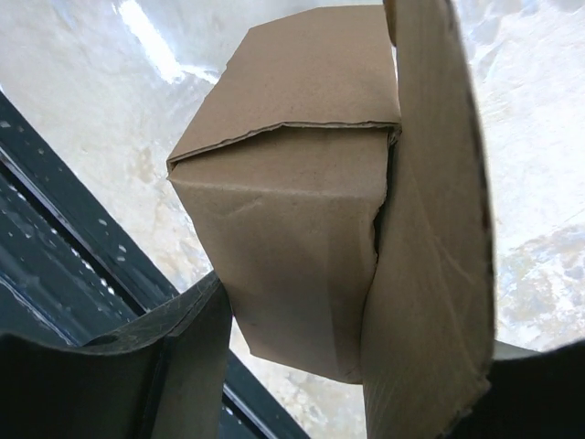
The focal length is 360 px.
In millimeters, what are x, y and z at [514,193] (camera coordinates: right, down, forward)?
(156, -23, 259)

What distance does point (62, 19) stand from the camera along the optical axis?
218mm

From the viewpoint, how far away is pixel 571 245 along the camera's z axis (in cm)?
27.5

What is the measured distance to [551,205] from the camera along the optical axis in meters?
0.263

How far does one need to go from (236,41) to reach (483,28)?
154 mm

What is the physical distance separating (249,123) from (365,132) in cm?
3.1

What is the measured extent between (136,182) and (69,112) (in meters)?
0.061

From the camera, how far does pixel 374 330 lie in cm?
10.6

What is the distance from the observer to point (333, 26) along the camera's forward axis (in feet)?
0.454

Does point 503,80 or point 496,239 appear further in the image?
point 496,239

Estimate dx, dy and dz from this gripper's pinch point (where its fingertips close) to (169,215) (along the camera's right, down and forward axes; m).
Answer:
(-0.095, -0.025, 0.116)

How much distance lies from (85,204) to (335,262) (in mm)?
235

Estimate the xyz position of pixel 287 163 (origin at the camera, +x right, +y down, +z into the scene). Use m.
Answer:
(-0.003, -0.016, 0.091)

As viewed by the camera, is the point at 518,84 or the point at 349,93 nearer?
the point at 349,93

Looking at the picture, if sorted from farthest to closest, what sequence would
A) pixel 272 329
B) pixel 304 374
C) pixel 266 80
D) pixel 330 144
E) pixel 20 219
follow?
pixel 304 374
pixel 20 219
pixel 272 329
pixel 266 80
pixel 330 144

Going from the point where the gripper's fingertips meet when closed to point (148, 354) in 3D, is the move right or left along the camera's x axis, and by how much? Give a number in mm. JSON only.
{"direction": "left", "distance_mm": 24}

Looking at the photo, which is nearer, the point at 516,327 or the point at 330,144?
the point at 330,144

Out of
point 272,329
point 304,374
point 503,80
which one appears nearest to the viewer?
point 272,329

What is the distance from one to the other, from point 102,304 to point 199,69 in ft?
0.652

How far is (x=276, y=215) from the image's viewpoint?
0.299ft

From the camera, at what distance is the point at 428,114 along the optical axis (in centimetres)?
6.4

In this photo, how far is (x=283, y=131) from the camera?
100mm

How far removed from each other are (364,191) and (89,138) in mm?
234

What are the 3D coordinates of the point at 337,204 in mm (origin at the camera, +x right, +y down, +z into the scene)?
(9, -5, 84)

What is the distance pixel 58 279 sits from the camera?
0.919 feet

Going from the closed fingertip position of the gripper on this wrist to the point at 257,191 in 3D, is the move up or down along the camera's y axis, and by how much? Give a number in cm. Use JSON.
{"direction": "up", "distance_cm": 2.6}

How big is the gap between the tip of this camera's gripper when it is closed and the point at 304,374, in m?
0.209
